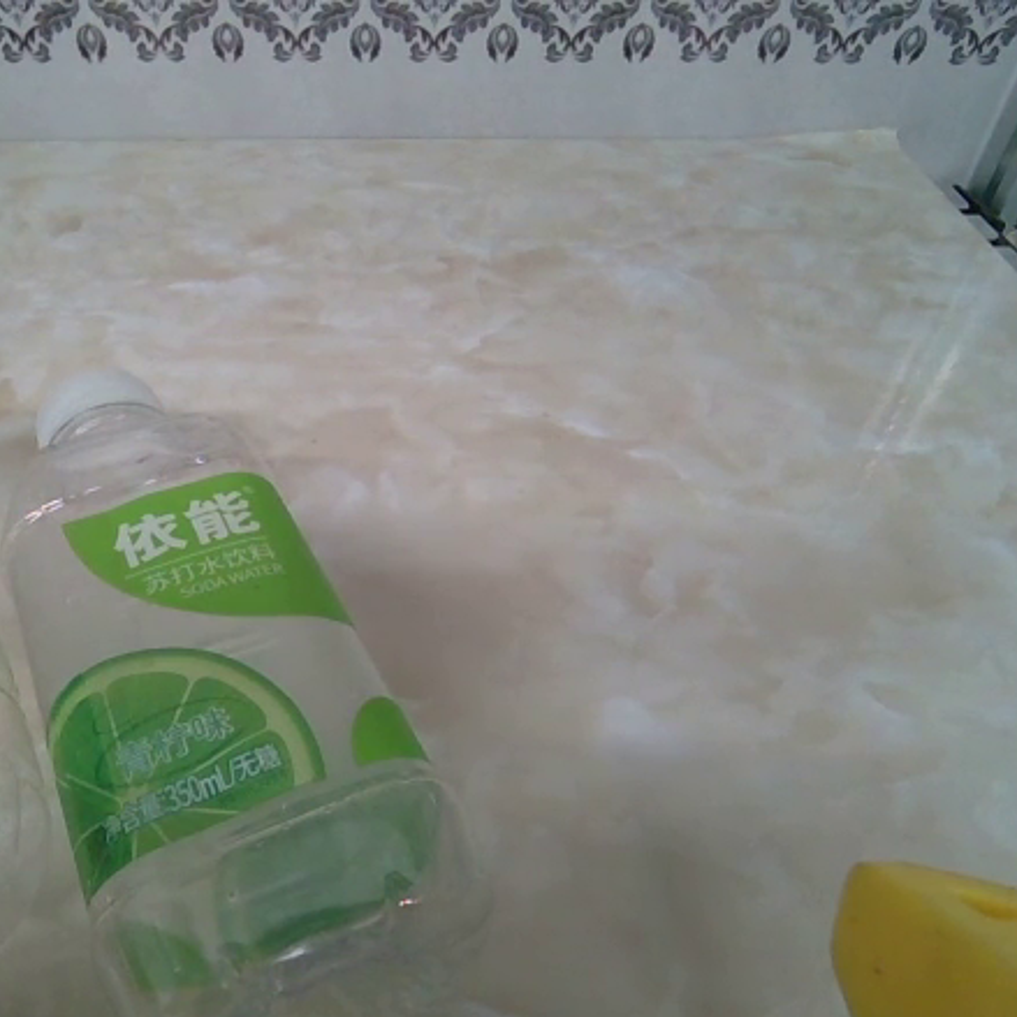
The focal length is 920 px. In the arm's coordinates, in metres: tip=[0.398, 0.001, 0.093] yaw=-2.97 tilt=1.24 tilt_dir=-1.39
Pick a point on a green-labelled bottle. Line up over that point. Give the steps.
Green-labelled bottle: at (225, 721)
Spot straight below the gripper: below the picture
Offset right in the picture ≈ -0.025 m
Offset up in the picture ≈ 0.041 m
Picture right, in the arm's axes = (cos(yaw), sin(yaw)) = (cos(-2.97), sin(-2.97)) = (-0.985, -0.171)
Picture up, in the arm's axes = (-sin(yaw), cos(yaw)) = (0.171, -0.985)
Move = offset right · picture right + offset up · picture up = -0.025 · (-0.985, -0.171) + 0.041 · (0.171, -0.985) = (0.032, -0.036) m
Target = tip + move = (0.398, 0.001) + (0.032, -0.036) = (0.430, -0.035) m
Length of the move = √(0.032² + (-0.036)²) = 0.048 m
Lined up to begin with (within 0.02 m)? 0.048 ≥ 0.02, so no
